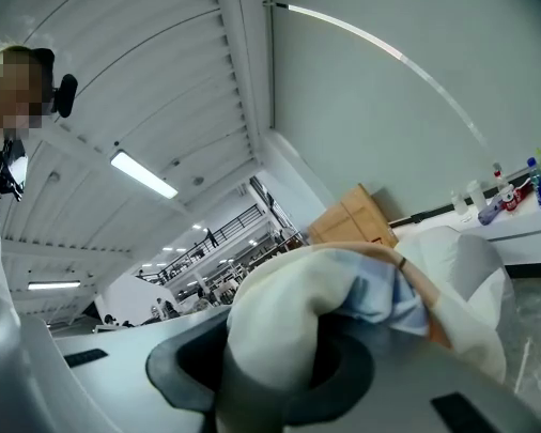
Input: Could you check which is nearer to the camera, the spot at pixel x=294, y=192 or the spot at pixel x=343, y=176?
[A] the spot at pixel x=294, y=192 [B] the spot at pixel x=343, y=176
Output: B
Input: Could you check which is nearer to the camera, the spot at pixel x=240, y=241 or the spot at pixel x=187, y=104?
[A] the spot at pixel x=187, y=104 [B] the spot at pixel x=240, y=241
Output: A
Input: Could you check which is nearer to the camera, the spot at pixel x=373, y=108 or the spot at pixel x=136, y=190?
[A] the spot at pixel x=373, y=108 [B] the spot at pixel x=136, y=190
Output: A
